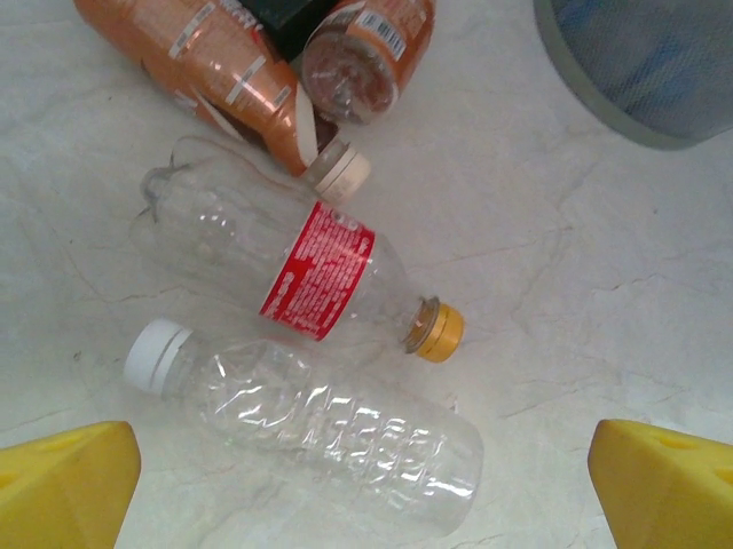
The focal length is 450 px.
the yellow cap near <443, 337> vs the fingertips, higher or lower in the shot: higher
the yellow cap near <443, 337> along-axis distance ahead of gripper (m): 0.114
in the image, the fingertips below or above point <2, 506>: above
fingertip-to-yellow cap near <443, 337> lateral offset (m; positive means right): 0.040
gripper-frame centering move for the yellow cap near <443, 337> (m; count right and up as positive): (0.040, -0.050)
